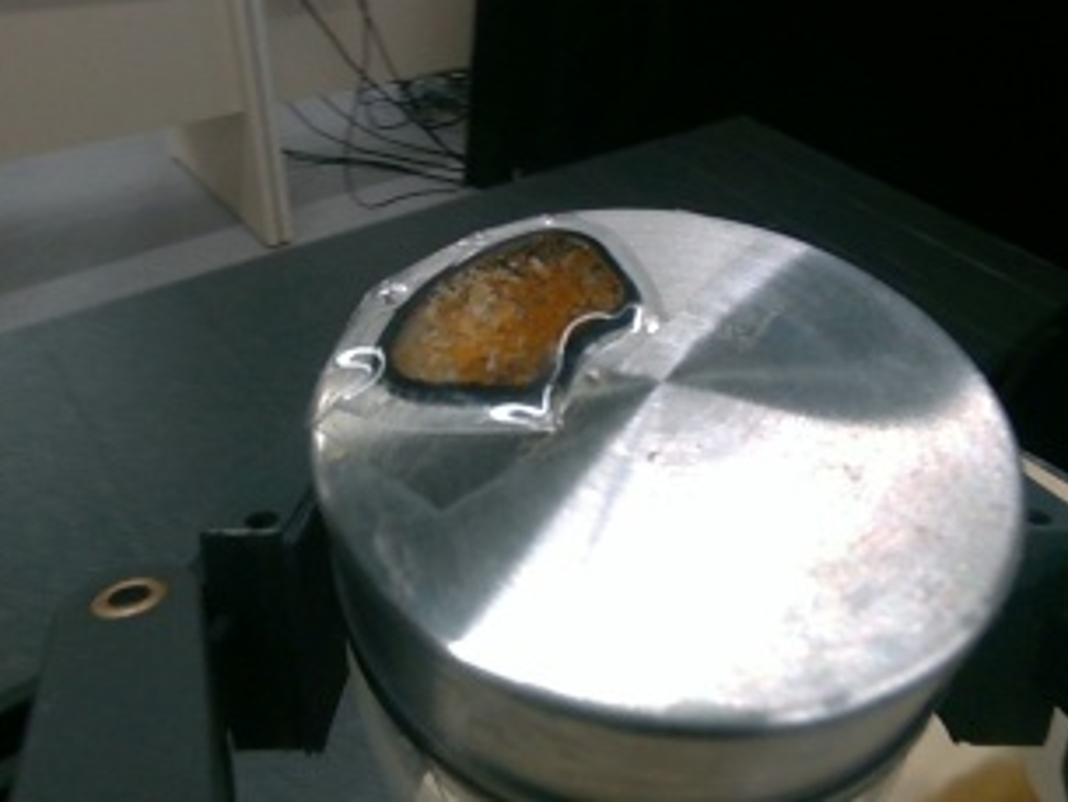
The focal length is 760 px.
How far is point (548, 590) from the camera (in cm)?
6.0
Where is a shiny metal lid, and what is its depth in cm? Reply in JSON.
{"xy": [677, 565], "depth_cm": 6.1}
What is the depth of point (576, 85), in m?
1.155
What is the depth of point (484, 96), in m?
1.231
